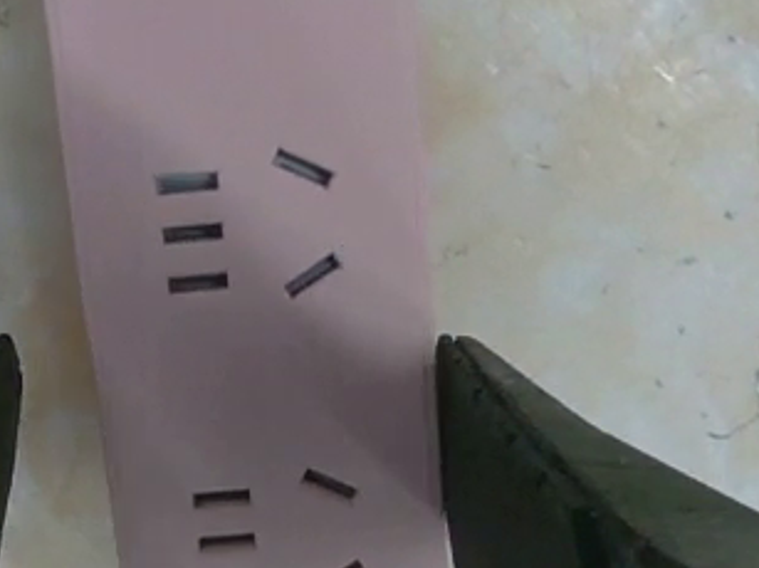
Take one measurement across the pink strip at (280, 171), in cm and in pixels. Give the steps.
True size ≈ 4.3 cm
Edges: (70, 186), (420, 162)
Apparent size = sqrt((420 - 70)^2 + (186 - 162)^2) = 351 px
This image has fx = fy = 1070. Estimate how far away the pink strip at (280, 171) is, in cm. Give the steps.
Depth = focal length * true size / apparent size = 1070 * 4.3 / 351 = 13.1 cm
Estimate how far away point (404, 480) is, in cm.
13.9
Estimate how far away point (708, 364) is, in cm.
17.0
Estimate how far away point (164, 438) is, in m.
0.137
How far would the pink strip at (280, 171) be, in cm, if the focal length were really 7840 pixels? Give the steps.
Depth = focal length * true size / apparent size = 7840 * 4.3 / 351 = 96.0 cm
